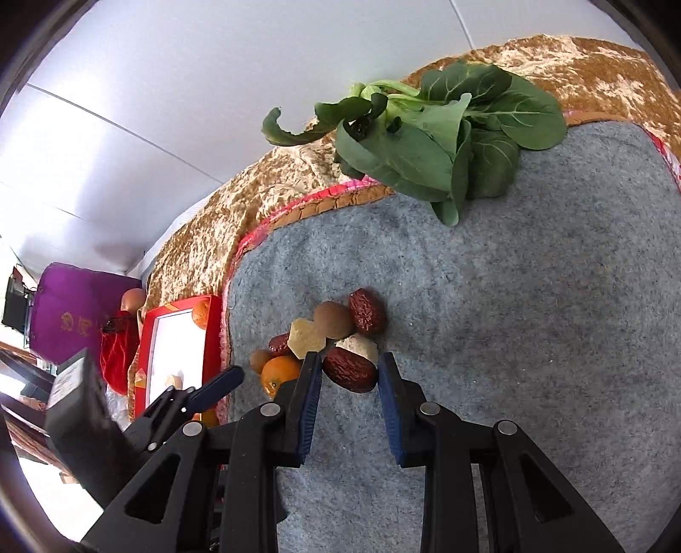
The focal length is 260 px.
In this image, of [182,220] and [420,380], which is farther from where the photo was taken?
[182,220]

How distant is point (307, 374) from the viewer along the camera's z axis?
100mm

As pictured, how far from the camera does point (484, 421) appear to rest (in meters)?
0.109

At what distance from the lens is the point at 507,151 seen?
0.366 feet

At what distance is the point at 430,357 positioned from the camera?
139mm

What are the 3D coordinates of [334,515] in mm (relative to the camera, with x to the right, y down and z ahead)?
(-9, 156, 133)

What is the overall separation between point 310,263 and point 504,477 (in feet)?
0.588

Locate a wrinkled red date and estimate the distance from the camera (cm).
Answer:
[350, 369], 11.6 cm

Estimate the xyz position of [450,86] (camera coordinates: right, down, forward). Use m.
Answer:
(0.063, -0.127, 0.115)

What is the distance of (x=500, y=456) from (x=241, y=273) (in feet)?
0.774

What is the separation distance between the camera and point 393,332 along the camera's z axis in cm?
15.5

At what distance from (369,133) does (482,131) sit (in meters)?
0.071

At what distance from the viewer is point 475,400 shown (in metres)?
0.117

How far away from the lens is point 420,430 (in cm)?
7.2

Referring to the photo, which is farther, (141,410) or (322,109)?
(141,410)

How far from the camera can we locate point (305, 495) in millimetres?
152

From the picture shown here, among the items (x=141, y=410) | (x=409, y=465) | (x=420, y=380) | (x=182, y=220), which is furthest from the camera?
(x=182, y=220)

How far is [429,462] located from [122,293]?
2.460 ft
